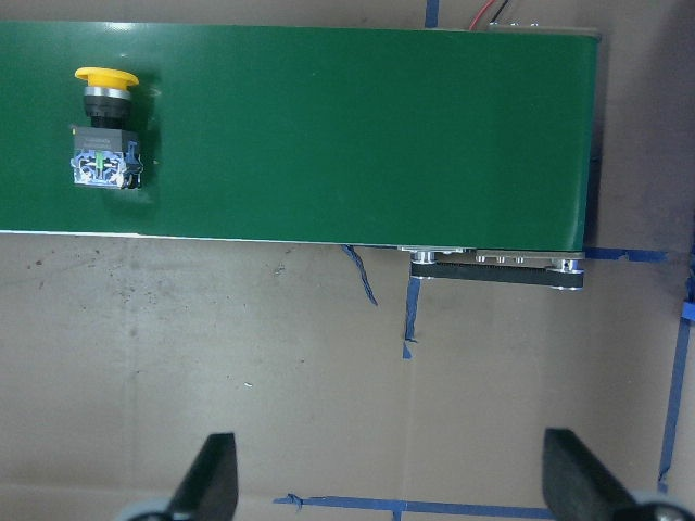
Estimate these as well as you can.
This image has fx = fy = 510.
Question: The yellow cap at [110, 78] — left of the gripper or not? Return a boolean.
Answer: True

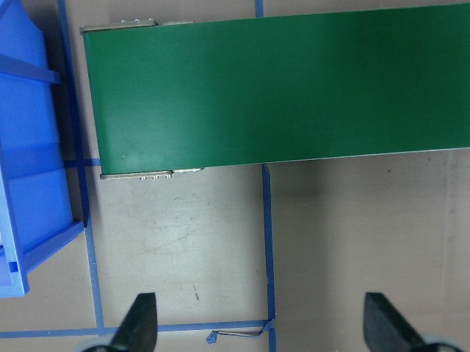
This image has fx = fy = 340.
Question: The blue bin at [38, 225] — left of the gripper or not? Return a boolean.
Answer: True

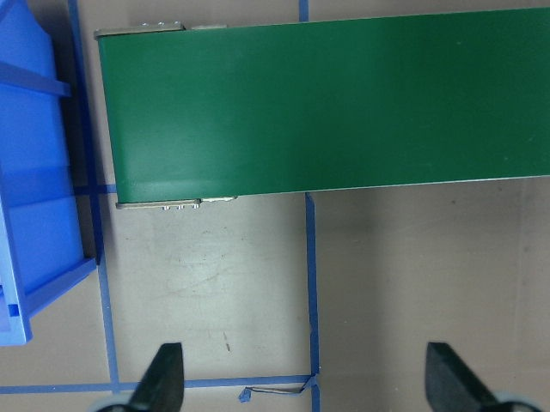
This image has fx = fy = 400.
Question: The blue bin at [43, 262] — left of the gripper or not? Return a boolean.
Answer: True

